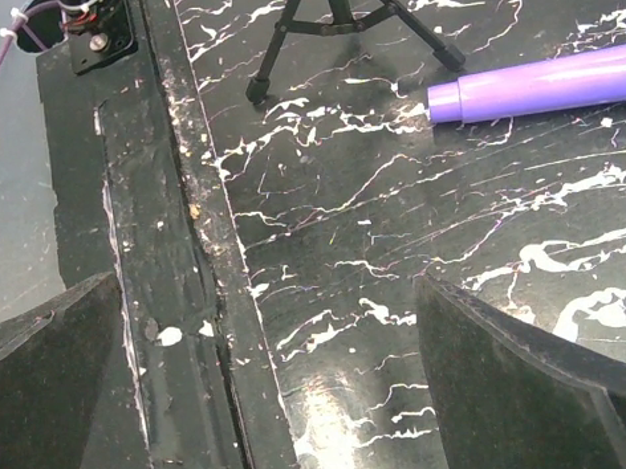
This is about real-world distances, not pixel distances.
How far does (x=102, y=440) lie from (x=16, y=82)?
375 mm

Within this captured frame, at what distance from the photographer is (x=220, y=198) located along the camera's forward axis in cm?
40.2

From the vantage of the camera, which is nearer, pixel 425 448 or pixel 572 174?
pixel 425 448

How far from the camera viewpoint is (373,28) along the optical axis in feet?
1.364

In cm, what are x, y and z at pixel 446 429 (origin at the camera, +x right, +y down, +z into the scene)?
(3.1, 4.6, 12.7)

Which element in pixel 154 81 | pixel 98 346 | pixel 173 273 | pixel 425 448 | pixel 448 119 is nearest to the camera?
pixel 98 346

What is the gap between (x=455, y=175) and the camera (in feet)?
1.174

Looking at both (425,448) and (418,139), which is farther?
(418,139)

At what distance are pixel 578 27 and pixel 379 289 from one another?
0.759 feet

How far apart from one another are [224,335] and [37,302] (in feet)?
0.556

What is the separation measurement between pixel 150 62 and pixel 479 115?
0.984 feet

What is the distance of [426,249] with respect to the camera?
34.6 cm

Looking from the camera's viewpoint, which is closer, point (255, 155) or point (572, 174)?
point (572, 174)

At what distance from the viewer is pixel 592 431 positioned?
0.072 m

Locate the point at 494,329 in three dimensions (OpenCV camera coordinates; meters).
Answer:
(0.035, 0.018, 0.104)

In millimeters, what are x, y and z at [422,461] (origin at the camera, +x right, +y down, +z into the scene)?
(62, 130, 306)

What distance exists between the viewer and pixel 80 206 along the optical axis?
431 millimetres

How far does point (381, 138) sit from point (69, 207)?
0.883 feet

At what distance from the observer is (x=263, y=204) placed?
0.388m

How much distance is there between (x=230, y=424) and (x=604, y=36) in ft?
1.194

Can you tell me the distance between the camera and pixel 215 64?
0.446 meters

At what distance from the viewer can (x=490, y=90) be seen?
340 mm

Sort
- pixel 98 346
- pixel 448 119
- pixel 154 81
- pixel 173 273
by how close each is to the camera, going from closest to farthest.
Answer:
pixel 98 346 < pixel 448 119 < pixel 173 273 < pixel 154 81
